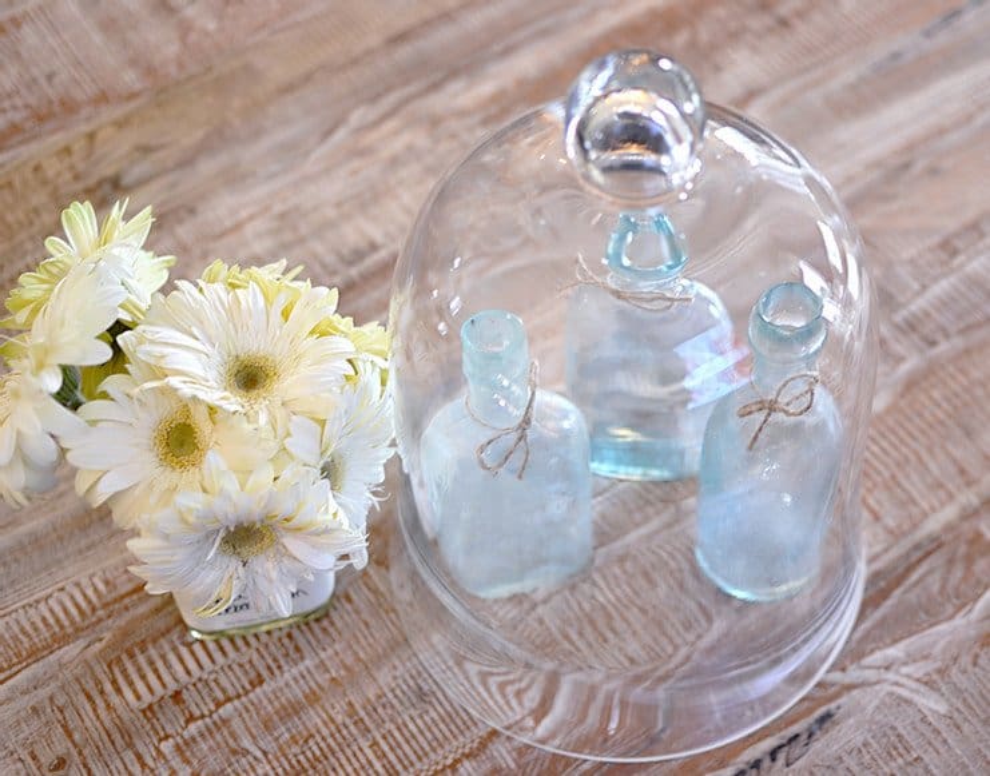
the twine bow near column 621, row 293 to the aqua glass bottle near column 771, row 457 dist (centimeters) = 10.0
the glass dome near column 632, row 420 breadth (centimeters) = 20.5
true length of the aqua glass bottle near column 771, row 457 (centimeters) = 13.9
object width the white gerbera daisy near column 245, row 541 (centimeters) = 9.0
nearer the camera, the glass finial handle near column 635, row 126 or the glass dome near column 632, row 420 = glass finial handle
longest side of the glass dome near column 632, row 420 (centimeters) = 31.1
